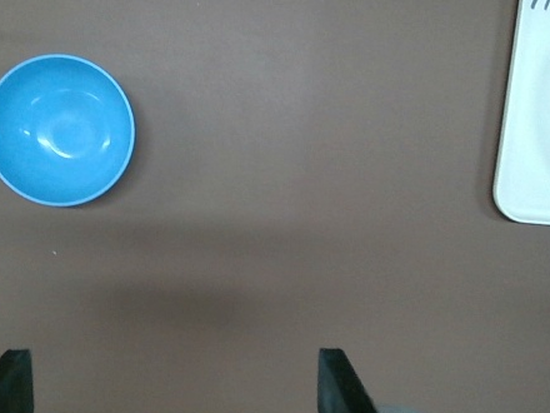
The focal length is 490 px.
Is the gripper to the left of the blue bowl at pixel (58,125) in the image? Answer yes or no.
No.
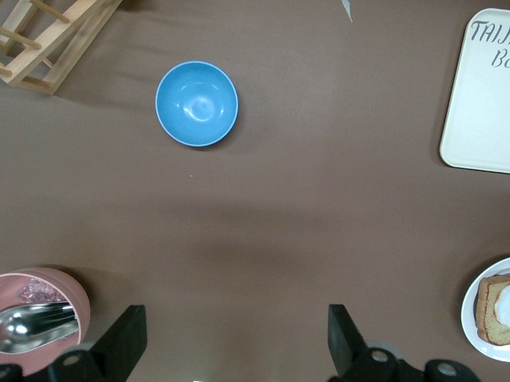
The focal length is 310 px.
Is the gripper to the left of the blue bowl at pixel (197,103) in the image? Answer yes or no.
No.
